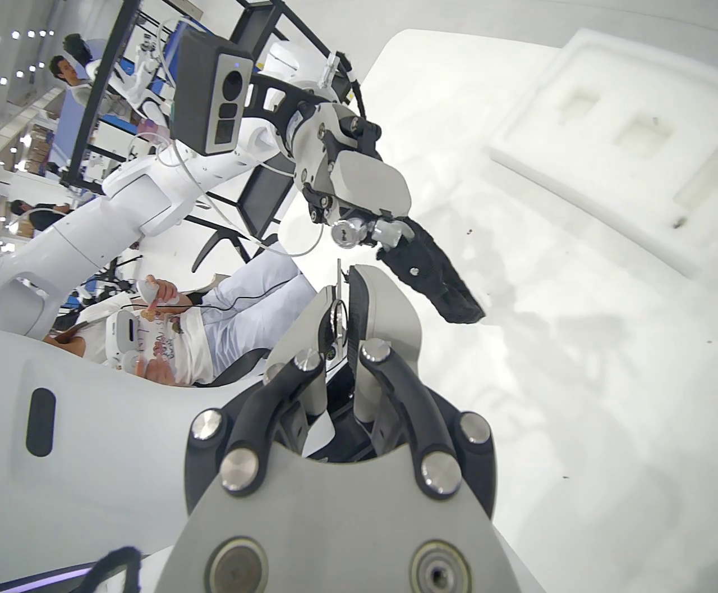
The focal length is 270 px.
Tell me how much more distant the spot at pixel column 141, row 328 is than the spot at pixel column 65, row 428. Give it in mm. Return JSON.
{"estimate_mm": 553}

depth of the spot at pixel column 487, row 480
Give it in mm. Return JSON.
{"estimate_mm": 59}

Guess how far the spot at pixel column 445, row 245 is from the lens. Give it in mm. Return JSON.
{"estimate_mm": 460}

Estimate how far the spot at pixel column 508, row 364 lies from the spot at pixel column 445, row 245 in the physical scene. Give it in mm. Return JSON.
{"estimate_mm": 210}

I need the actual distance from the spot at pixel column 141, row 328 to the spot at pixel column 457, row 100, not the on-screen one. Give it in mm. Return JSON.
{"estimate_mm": 994}

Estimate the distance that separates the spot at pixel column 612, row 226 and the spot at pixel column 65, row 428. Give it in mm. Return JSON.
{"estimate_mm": 637}

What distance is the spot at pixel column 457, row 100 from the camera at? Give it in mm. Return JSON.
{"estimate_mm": 479}

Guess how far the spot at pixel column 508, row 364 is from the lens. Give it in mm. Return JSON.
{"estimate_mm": 370}

